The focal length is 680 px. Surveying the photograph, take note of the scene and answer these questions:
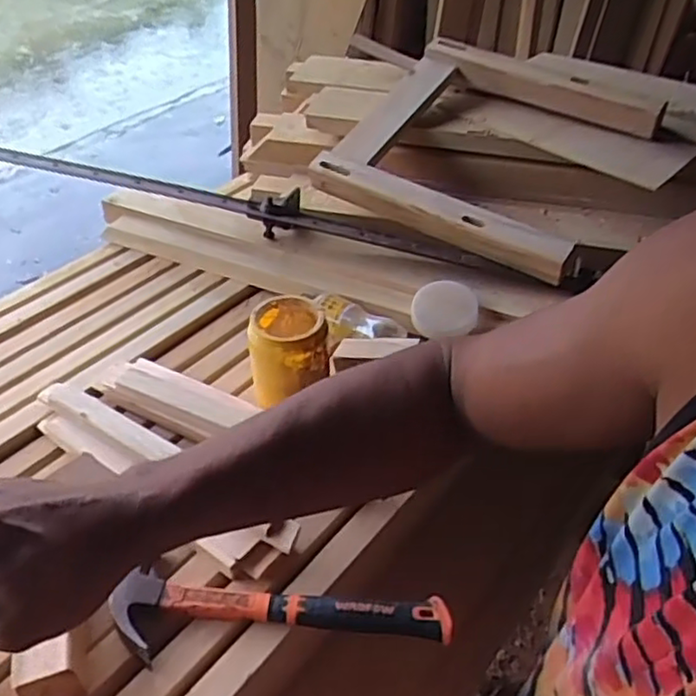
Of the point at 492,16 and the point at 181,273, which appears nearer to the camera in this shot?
the point at 181,273

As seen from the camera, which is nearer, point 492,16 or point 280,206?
point 280,206

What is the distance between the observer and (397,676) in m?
0.75

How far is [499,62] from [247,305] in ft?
1.91

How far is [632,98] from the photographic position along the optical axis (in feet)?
3.64

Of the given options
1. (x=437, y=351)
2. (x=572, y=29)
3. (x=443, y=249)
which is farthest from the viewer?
(x=572, y=29)

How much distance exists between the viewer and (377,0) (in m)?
1.96

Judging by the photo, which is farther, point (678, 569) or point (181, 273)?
point (181, 273)

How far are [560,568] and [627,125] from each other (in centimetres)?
68.8

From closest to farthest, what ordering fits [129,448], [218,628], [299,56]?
[218,628] → [129,448] → [299,56]

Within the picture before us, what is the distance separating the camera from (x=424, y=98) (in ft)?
3.84

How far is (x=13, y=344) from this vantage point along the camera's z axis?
0.95m

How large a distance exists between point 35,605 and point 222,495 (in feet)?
0.36

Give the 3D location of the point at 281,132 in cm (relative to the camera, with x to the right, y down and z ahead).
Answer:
(-12.1, -39.3, 124.4)

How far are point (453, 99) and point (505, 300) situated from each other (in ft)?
1.52

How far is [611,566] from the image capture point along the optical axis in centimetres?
31.9

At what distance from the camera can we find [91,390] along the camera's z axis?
87.3 cm

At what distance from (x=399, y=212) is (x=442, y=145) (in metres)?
0.20

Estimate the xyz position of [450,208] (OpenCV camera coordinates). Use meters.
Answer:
(0.147, -0.200, 0.978)

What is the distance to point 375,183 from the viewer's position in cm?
101.1

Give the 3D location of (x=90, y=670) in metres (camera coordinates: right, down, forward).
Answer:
(-0.229, 0.287, 0.608)

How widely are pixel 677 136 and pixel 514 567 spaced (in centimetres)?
72.7

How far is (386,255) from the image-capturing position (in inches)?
39.90
